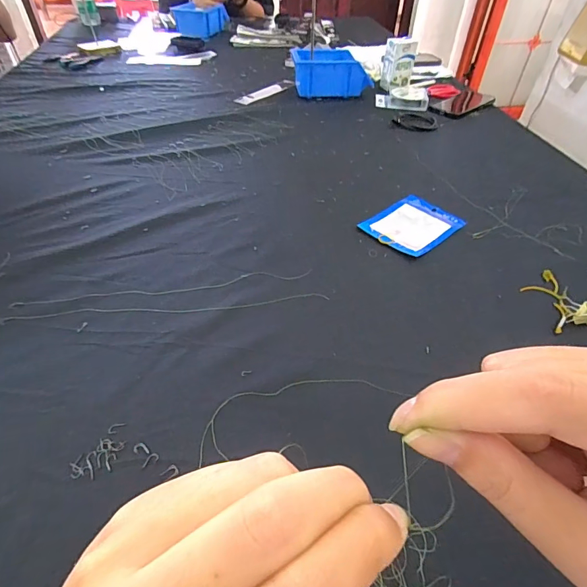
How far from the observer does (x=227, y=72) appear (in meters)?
1.010

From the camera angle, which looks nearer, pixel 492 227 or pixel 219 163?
pixel 492 227

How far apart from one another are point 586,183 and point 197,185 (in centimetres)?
62.8

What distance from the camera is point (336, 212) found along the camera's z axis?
22.40 inches

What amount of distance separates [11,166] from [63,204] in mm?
155

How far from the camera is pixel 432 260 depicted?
0.500 meters

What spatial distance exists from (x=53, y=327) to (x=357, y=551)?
0.413 meters

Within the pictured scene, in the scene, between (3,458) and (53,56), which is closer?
(3,458)

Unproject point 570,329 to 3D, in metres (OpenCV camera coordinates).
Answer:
(0.304, 0.039, 0.424)

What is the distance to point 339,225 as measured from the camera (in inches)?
21.43

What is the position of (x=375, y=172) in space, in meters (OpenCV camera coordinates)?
(0.140, -0.206, 0.658)

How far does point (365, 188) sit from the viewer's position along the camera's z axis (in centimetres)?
62.1

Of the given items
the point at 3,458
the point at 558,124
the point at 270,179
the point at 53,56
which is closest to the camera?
the point at 3,458

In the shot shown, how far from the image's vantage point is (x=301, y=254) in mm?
498

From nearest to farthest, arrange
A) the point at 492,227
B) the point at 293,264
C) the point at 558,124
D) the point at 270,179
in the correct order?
1. the point at 293,264
2. the point at 492,227
3. the point at 270,179
4. the point at 558,124

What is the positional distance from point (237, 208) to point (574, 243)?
46.5cm

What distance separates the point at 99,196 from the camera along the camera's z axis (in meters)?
0.585

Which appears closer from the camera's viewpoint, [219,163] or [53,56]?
[219,163]

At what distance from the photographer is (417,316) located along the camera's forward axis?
43.4cm

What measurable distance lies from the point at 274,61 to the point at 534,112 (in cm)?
119.3

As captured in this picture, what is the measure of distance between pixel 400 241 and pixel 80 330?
15.76 inches

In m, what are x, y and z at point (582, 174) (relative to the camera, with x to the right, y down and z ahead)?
(0.489, -0.201, 0.654)

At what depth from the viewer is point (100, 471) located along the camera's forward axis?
0.998 ft
